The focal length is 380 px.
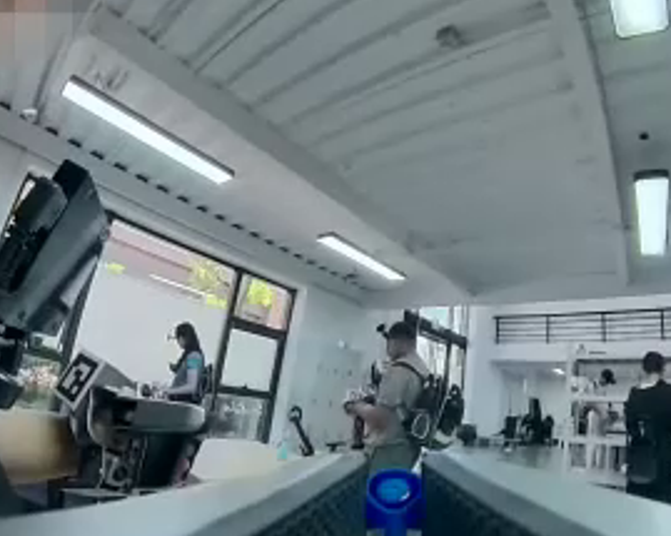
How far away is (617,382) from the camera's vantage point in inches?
124.71

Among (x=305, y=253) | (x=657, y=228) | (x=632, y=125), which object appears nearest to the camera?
(x=632, y=125)

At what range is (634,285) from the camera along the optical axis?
3.425m

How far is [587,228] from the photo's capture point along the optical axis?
2854 mm

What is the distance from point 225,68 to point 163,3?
19.78 inches

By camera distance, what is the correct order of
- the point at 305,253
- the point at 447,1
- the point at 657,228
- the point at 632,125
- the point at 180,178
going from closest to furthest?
the point at 447,1
the point at 632,125
the point at 657,228
the point at 180,178
the point at 305,253

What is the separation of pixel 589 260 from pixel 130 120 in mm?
4158

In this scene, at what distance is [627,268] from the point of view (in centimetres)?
300.6

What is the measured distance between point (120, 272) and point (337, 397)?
3.018 metres

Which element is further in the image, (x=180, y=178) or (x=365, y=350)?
(x=365, y=350)

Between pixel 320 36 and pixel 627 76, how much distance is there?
156.8 centimetres

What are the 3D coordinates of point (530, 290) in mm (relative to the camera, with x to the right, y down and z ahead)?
(2378, 284, 4240)

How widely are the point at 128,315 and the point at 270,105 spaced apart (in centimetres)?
277.8

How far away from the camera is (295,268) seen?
4.939m

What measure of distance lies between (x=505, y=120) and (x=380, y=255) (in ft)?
8.437

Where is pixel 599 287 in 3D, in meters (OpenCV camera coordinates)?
(3.002, 0.237, 3.673)

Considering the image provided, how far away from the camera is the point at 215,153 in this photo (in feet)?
9.678

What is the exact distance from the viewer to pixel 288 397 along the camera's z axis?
4.580 metres

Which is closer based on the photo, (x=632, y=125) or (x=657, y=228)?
(x=632, y=125)

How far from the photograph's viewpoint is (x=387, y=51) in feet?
5.681

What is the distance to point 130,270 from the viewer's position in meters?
3.849

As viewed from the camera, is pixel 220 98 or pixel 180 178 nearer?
pixel 220 98

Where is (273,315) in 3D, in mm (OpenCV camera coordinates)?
(-824, 621, 4959)
